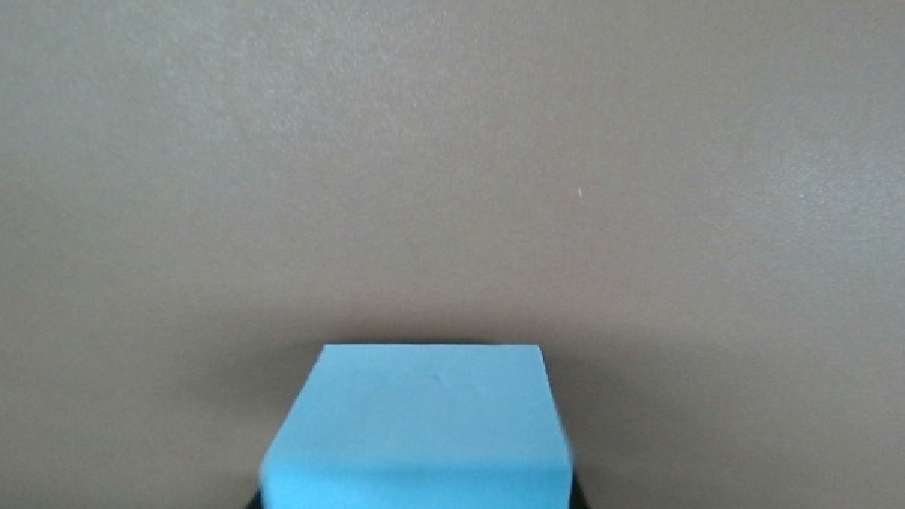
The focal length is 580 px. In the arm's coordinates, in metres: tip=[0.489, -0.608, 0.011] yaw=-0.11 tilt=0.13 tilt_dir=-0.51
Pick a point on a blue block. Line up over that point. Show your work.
Blue block: pixel (417, 479)
Spot straight below the gripper: (427, 481)
Error right in the image ≈ -0.004 m
Error up in the image ≈ 0.025 m
Image right, in the arm's axes = (cos(yaw), sin(yaw)) = (cos(-0.11), sin(-0.11)) = (0.994, -0.110)
Image up, in the arm's axes = (-sin(yaw), cos(yaw)) = (0.110, 0.994)
Move = error right * image right + error up * image up = -0.004 * (0.994, -0.110) + 0.025 * (0.110, 0.994) = (-0.001, 0.025) m
New position = tip + move = (0.489, -0.608) + (-0.001, 0.025) = (0.488, -0.583) m
Length of the move = sqrt((-0.001)^2 + 0.025^2) = 0.025 m
Already lined up (within 0.02 m)? 0.025 >= 0.02, so no
